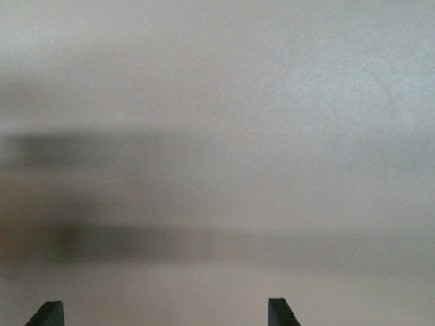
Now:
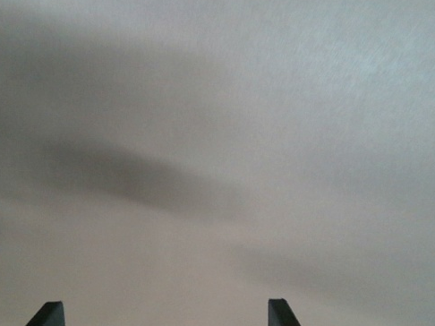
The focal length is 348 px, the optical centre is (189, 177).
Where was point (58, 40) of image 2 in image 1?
[258, 190]
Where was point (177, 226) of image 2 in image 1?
[400, 321]
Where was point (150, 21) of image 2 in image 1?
[336, 152]
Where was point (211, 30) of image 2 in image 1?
[392, 144]
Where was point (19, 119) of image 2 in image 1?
[233, 264]
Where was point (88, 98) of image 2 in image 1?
[292, 229]
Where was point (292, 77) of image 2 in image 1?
out of view
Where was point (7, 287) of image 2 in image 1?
out of view
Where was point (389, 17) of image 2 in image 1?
out of view
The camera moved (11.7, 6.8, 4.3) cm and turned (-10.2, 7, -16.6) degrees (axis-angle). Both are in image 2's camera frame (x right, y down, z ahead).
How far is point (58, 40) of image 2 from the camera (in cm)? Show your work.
In image 1: (258, 190)
Lens distortion: small
With the camera's turn undone = (258, 190) rotated by (10.2, -7, 16.6) degrees = (218, 142)
Disparity in x = 218 - 58 = 160 px
Pixels from centre = 218 - 189 = 29 px
Depth = (focal length · move right - pixels from centre · move ahead) / disparity = (348 · 11.7 - 29 · 4.3) / 160 = (4071.6 - 124.7) / 160 = 3946.9 / 160 = 24.7 cm
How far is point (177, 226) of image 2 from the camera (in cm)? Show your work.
In image 1: (400, 321)
Lens distortion: small
With the camera's turn undone = (400, 321) rotated by (10.2, -7, 16.6) degrees = (300, 289)
Disparity in x = 300 - 177 = 123 px
Pixels from centre = 300 - 189 = 111 px
Depth = (focal length · move right - pixels from centre · move ahead) / disparity = (348 · 11.7 - 111 · 4.3) / 123 = (4071.6 - 477.3) / 123 = 3594.3 / 123 = 29.2 cm
